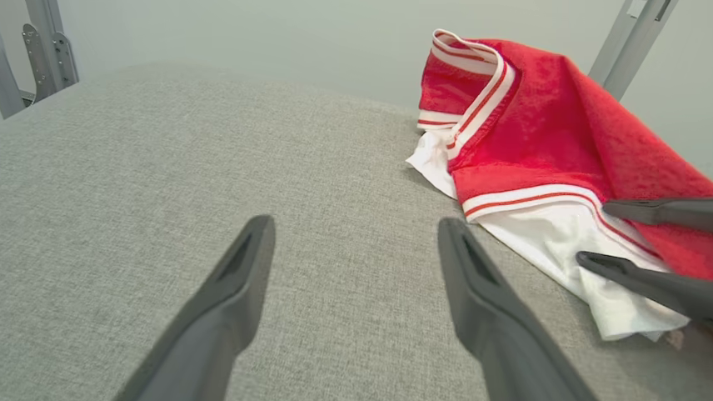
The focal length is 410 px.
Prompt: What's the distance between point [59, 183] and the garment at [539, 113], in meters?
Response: Approx. 0.324 meters.

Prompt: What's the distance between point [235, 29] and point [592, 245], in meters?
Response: Approx. 0.665 meters.

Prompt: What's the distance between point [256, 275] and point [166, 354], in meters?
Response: Approx. 0.026 meters.

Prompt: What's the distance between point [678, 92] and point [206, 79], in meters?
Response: Approx. 0.727 meters.

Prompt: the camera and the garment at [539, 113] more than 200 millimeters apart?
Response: Yes.

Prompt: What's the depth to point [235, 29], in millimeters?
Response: Approx. 708 millimeters.

